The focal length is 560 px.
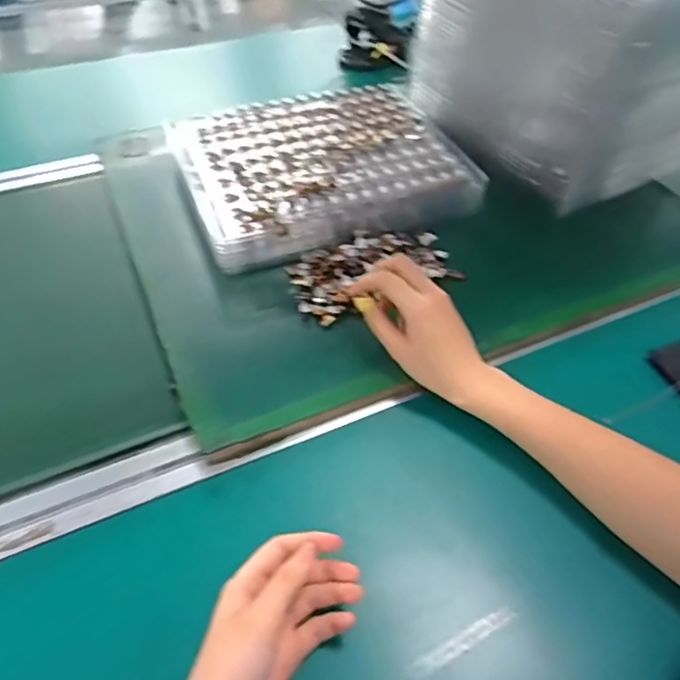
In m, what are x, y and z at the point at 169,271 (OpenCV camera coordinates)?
(-0.200, -0.081, 0.657)

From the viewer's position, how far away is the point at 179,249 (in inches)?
25.76

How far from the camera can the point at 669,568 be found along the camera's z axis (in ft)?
1.222

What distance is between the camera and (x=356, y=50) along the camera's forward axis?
0.906 meters

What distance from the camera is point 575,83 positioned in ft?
1.830

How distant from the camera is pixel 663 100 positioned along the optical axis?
63.5cm

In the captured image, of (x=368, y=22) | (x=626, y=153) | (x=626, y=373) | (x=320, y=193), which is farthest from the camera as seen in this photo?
(x=368, y=22)

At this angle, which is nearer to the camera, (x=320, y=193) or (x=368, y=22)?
(x=320, y=193)

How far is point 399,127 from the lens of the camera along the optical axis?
2.097 ft

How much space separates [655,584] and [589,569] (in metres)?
0.041

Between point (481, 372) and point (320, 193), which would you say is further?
point (320, 193)

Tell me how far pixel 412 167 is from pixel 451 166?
44mm

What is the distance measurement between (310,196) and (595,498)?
1.191 feet

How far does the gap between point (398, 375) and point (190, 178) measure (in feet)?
0.994

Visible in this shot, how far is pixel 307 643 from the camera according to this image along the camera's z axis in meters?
0.335

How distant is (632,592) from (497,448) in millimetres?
128

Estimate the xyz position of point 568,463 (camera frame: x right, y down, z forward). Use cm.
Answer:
(16.6, 8.9, 40.7)

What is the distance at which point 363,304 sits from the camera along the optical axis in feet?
1.495

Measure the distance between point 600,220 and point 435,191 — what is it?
21.3 centimetres

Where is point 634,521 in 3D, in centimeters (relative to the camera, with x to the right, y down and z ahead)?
(20.2, 12.4, 38.5)

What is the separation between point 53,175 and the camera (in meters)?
0.685

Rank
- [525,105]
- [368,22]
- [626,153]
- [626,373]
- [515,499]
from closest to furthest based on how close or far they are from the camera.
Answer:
[515,499] → [626,373] → [525,105] → [626,153] → [368,22]

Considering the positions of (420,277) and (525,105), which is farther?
(525,105)
